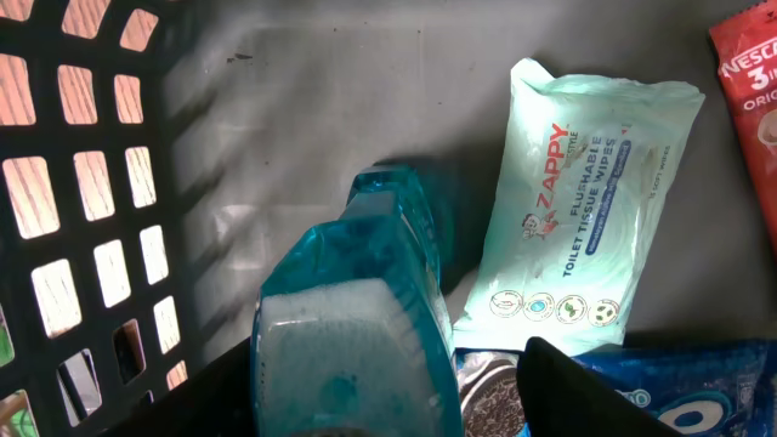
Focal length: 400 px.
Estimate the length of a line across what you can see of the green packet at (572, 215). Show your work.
Physical span ≈ 6.9 cm
Opposite edges: (496, 198), (653, 233)
Span in pixels = sqrt((653 - 496)^2 + (233 - 198)^2) = 161 px
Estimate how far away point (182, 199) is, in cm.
18.8
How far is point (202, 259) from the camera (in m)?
0.199
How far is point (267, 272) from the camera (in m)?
0.205
